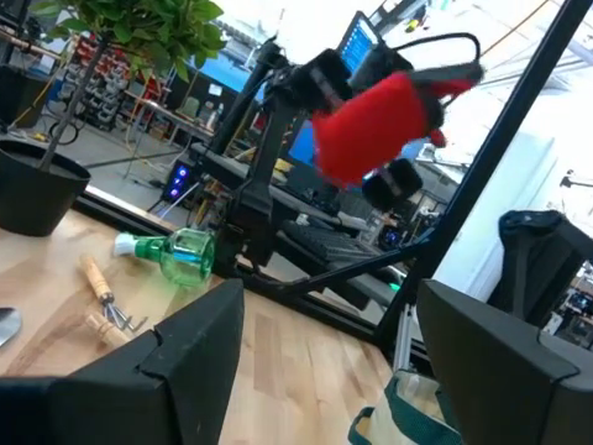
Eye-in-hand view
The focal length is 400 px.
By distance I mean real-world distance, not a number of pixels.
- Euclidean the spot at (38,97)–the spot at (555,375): 4.2 m
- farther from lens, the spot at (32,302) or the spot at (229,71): the spot at (229,71)
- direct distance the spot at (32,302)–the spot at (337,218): 0.9 m
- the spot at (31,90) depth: 3.3 m
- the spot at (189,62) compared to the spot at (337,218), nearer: the spot at (189,62)
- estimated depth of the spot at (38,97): 3.4 m
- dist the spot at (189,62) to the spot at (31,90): 3.6 m
